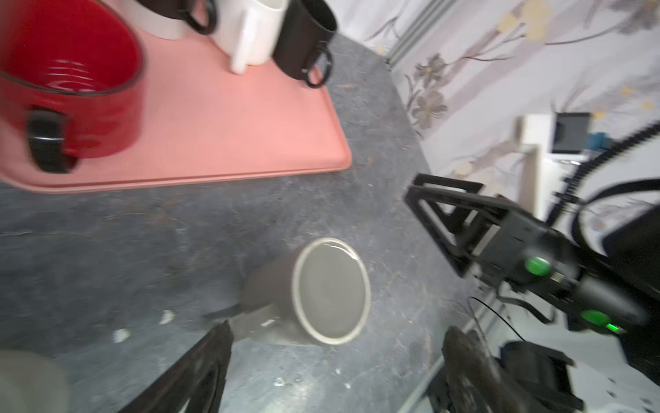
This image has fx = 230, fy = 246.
Which of the two gets the smaller horizontal pixel coordinate, the white mug at <246, 35> or the red mug at <72, 56>?
A. the red mug
B. the white mug
-> A.
If the white mug at <246, 35> is dragged toward the red mug at <72, 56>, which side of the white mug at <246, 35> trails, left or right?
A. right
B. left
-> A.
Which image direction, left or right, takes a centred tool toward the pink tray at <230, 126>?
A. right
B. left
-> B.
